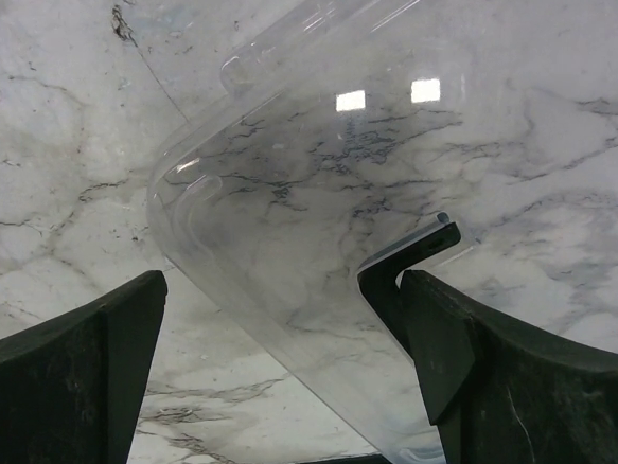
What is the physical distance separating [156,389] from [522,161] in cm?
19.5

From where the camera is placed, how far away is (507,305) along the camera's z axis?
0.634ft

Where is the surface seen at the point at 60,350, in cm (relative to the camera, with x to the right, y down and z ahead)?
(-5.0, 2.4, 8.2)

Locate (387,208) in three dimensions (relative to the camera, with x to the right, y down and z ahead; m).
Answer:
(0.030, -0.009, 0.159)

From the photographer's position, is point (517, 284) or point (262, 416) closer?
point (517, 284)

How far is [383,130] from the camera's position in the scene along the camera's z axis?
142 millimetres

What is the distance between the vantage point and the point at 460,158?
0.492ft

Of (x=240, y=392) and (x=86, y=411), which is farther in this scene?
(x=240, y=392)

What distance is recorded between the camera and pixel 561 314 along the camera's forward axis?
19.9 centimetres

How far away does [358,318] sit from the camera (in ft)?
0.62

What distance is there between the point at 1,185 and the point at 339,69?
0.402 feet

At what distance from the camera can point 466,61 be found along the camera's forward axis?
13.1 cm

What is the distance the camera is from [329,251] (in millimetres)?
168

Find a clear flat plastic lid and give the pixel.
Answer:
(311, 182)

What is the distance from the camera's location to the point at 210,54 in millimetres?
124

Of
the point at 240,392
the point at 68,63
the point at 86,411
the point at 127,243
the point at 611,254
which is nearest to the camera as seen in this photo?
the point at 86,411

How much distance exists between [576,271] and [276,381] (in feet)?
0.49

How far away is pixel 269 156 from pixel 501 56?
0.08m
